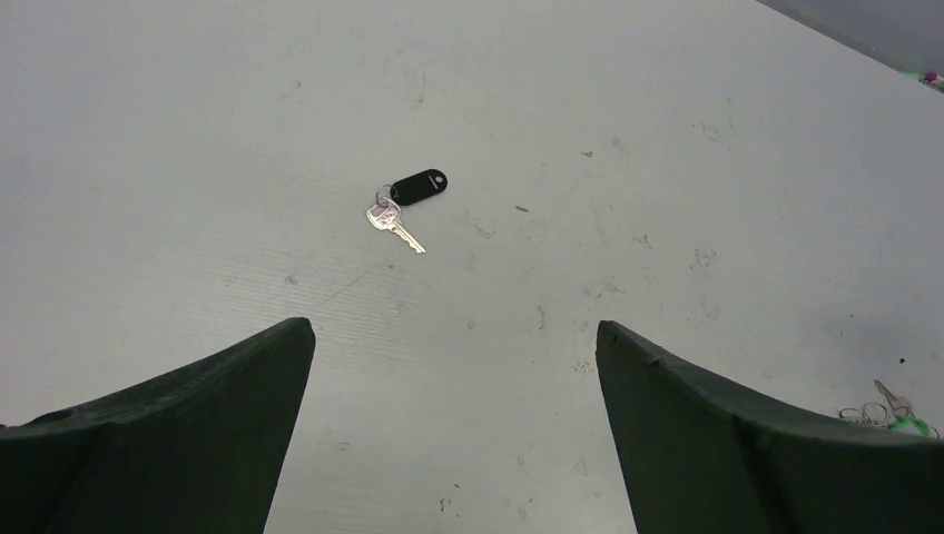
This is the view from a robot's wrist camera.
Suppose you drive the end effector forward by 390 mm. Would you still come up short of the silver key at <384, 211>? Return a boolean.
false
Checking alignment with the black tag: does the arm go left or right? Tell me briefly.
From what I can see, left.
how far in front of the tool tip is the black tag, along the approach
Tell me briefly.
Estimated 215 mm.
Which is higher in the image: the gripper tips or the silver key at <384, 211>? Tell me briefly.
In the image, the silver key at <384, 211> appears higher than the gripper tips.
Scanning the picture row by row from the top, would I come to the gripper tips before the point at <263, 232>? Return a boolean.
False.
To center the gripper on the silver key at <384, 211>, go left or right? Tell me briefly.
Left, judging by the image.
